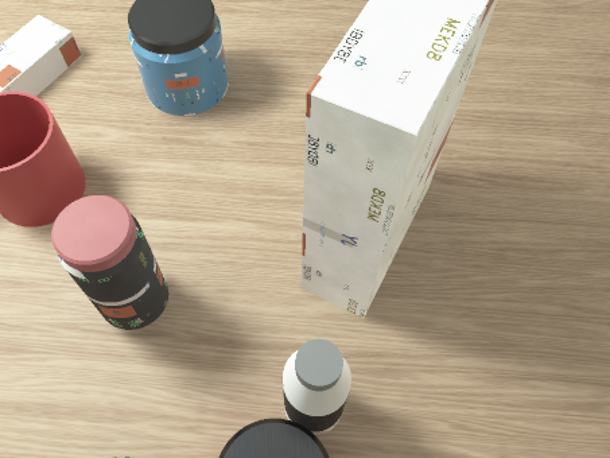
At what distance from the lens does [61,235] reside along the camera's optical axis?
38.6cm

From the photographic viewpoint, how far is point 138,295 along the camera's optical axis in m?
0.435

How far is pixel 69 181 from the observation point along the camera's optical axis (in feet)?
1.714

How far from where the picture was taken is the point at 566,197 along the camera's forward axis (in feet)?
1.839

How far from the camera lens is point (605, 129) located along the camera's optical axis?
0.603 meters

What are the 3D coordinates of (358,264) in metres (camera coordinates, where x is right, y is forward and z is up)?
(0.039, 0.419, -0.026)

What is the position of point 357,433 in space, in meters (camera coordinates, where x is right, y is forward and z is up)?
(0.041, 0.447, -0.160)

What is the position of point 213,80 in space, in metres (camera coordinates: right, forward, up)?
(-0.092, 0.577, 0.149)

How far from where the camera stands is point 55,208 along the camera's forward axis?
524 millimetres

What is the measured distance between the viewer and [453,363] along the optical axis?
47.6 centimetres

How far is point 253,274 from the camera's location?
1.685ft

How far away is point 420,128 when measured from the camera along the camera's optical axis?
0.285 meters

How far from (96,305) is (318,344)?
0.624 ft
